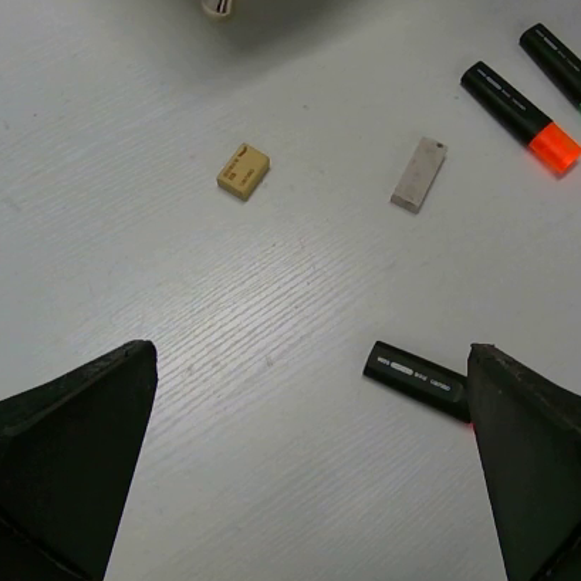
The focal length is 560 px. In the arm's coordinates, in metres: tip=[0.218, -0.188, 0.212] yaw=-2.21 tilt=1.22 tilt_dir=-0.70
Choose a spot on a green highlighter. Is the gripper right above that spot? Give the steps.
Green highlighter: pixel (577, 81)
Where the gripper would land: (275, 427)
Error right in the picture ≈ 0.223 m
Error up in the picture ≈ 0.260 m
Picture right, in the arm's axes = (cos(yaw), sin(yaw)) = (cos(-2.21), sin(-2.21)) = (-0.597, -0.803)
Picture up, in the arm's axes = (-sin(yaw), cos(yaw)) = (0.803, -0.597)
Move = error right × picture right + error up × picture up = 0.223 × (-0.597, -0.803) + 0.260 × (0.803, -0.597) = (0.076, -0.334) m
Target = tip + move = (0.218, -0.188) + (0.076, -0.334) = (0.294, -0.522) m
Length of the move = √(0.076² + (-0.334)²) = 0.343 m
Lined up (within 0.02 m)? 0.343 ≥ 0.02, so no
